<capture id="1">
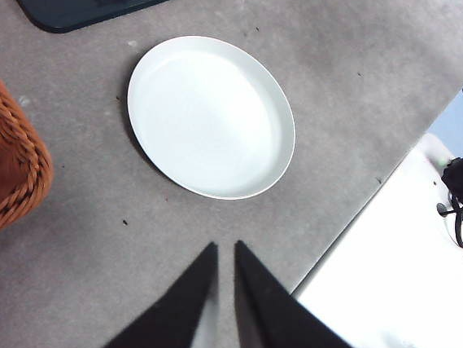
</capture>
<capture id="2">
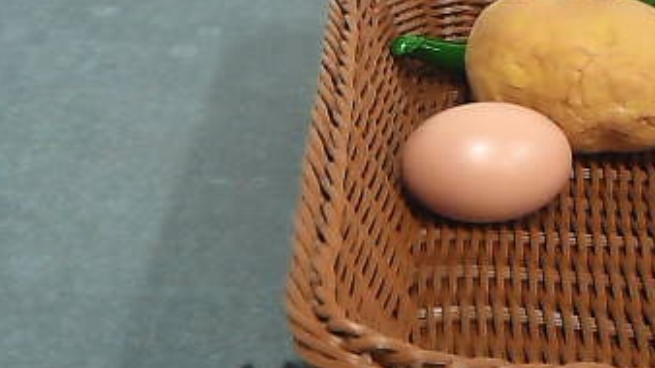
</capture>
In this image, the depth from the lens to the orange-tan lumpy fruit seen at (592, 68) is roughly 32 cm.
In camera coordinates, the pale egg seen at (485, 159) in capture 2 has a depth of 30 cm.
